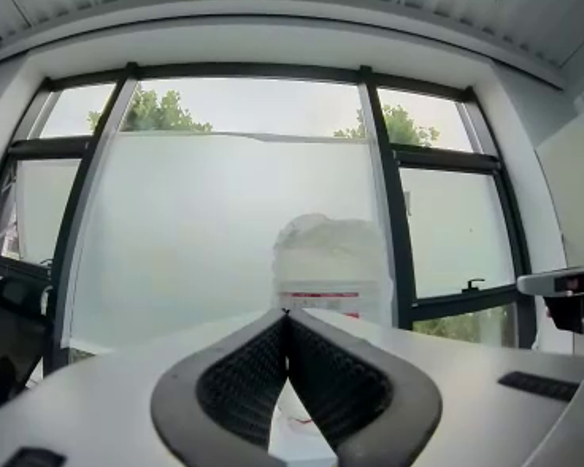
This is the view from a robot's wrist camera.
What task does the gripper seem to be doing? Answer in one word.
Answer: Grasping
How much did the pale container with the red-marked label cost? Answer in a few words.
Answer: Can't tell from the photo
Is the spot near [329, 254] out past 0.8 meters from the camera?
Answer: no
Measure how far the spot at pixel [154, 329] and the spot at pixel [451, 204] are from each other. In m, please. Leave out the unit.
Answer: 1.70
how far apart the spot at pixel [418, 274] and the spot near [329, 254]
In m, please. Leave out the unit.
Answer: 0.87
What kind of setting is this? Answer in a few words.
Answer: Indoors, by large windows
